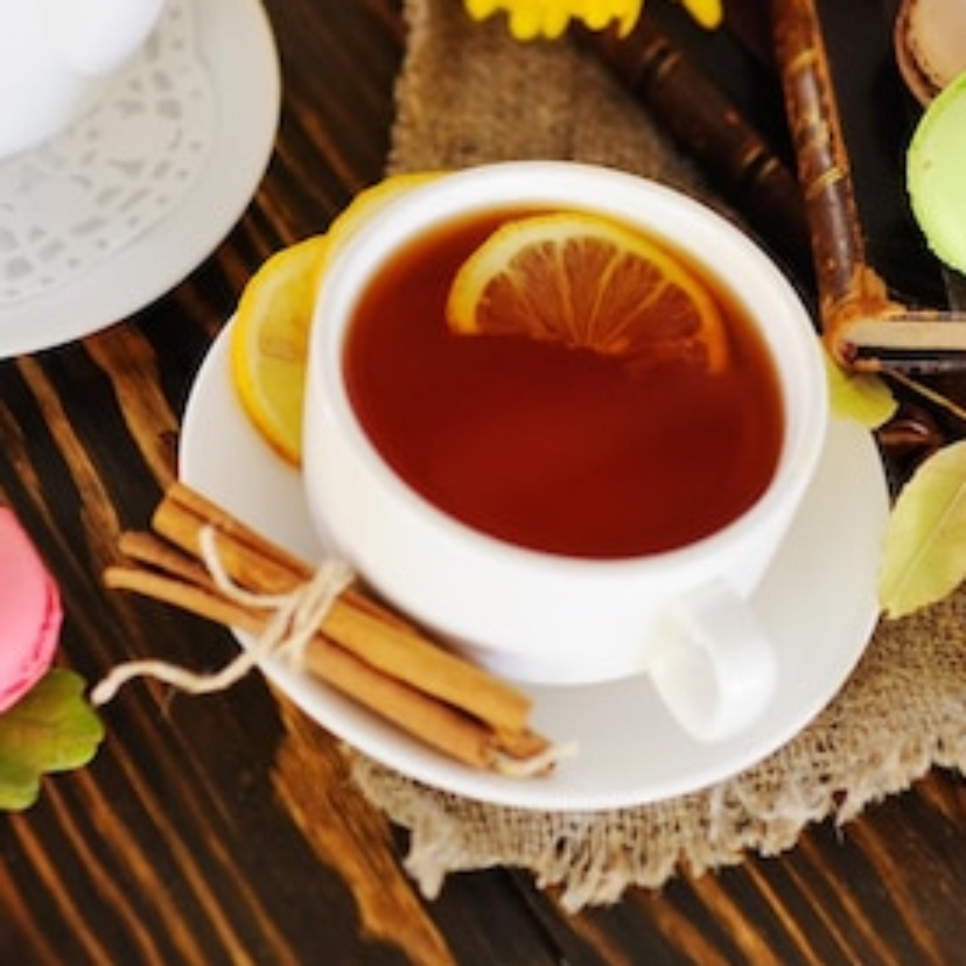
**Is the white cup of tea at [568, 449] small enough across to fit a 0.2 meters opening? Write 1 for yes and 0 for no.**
1

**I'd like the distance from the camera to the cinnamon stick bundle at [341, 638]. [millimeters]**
610 millimeters

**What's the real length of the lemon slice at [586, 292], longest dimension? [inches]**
2.0 inches

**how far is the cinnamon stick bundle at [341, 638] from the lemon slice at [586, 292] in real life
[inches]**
3.3 inches

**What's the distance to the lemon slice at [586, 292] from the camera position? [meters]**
0.630 meters

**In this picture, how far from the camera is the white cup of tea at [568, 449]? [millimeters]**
610 millimeters

